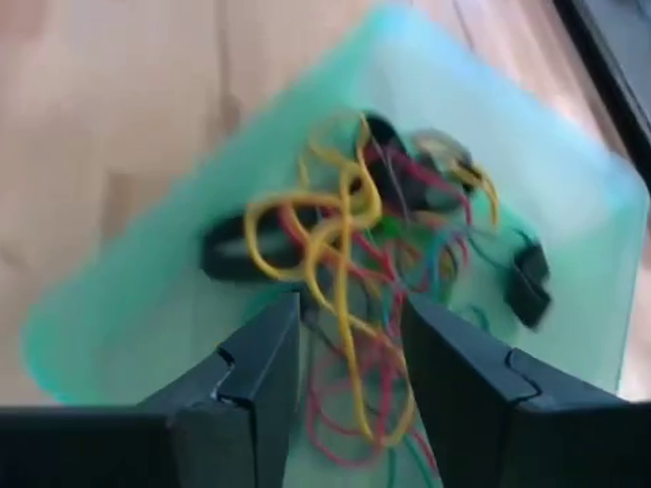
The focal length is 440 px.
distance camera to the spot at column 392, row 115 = 0.291 metres
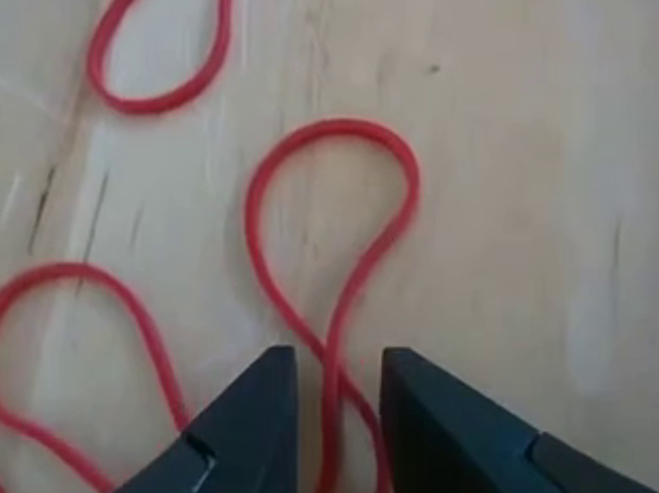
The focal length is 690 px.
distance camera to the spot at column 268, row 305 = 0.119 metres
